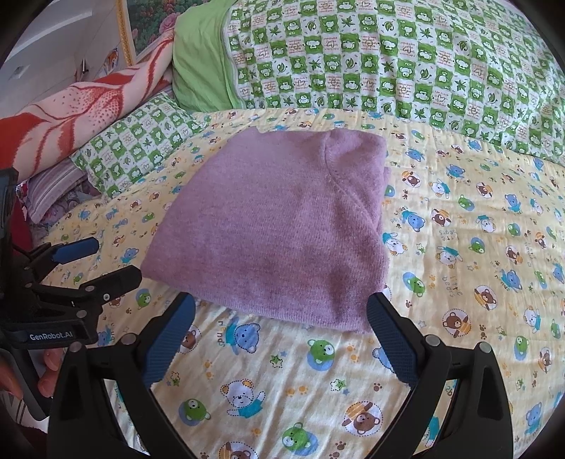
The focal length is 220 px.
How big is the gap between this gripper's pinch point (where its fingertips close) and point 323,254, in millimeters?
45

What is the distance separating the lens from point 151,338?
0.063 m

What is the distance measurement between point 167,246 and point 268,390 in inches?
6.08

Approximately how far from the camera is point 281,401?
0.125 metres

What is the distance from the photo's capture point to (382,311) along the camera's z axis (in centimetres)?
8.8

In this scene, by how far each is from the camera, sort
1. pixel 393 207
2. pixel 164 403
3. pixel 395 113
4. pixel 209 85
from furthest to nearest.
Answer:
pixel 209 85, pixel 395 113, pixel 393 207, pixel 164 403

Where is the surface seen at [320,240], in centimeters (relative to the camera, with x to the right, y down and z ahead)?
(3.0, 0.5, 16.2)

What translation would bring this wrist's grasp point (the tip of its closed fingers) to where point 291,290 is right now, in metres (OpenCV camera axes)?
(0.007, 0.003, 0.019)

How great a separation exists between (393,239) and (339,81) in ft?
1.183

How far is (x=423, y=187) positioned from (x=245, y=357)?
30.3 cm

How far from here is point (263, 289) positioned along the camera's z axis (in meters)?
0.155

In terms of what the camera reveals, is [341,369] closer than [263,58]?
Yes

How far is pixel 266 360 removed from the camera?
0.151 meters

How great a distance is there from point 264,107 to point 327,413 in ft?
1.943

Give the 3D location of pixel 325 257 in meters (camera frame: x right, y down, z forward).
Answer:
(0.033, 0.017, 0.153)

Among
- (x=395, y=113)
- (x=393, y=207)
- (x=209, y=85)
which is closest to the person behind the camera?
(x=393, y=207)

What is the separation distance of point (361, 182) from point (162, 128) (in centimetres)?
51.2

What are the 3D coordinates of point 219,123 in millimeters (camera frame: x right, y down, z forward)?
(-157, -284, 491)

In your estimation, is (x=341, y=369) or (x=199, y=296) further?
(x=199, y=296)

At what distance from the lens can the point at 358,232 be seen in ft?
0.512

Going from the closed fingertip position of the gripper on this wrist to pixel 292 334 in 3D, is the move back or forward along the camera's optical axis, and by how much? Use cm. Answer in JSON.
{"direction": "forward", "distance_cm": 3.7}

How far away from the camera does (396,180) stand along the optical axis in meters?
0.268

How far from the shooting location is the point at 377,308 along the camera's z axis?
0.094 metres

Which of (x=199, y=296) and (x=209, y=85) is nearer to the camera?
(x=199, y=296)

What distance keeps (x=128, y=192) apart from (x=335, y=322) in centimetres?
50.4

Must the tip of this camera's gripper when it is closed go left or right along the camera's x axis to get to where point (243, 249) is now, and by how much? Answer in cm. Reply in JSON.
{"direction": "left", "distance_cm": 3.0}

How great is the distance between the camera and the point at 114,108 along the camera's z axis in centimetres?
35.6
